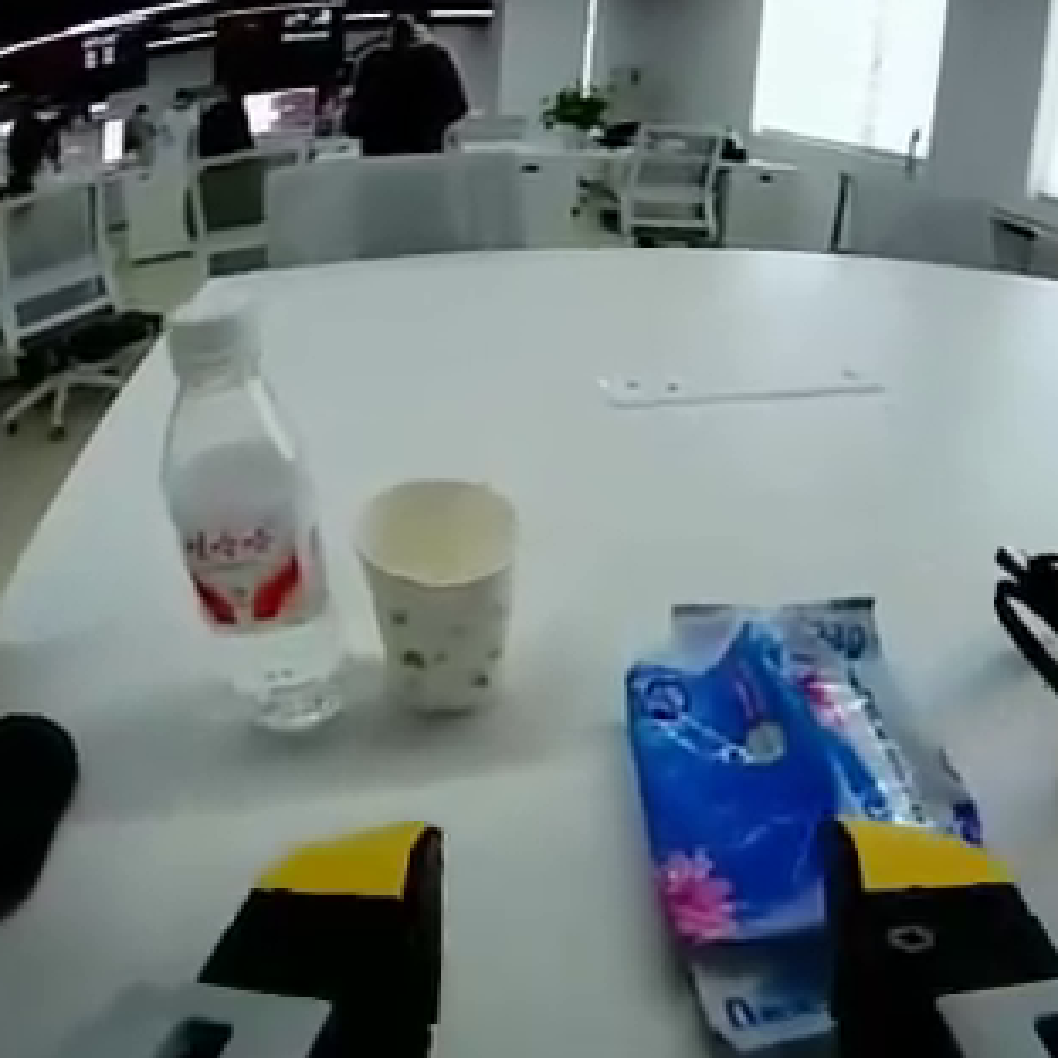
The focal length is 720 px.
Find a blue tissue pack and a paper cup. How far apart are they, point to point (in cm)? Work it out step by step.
Blue tissue pack: at (768, 723), depth ≈ 25.7 cm
Paper cup: at (435, 540), depth ≈ 29.9 cm
Difference across the image ≈ 15.1 cm
Depth difference = 29.9 - 25.7 = 4.2 cm
Total distance = √(difference across the image² + depth difference²) = √(15.1² + 4.2²) = 15.7 cm
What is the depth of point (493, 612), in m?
0.263
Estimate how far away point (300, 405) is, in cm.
53.7
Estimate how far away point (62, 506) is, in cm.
38.6
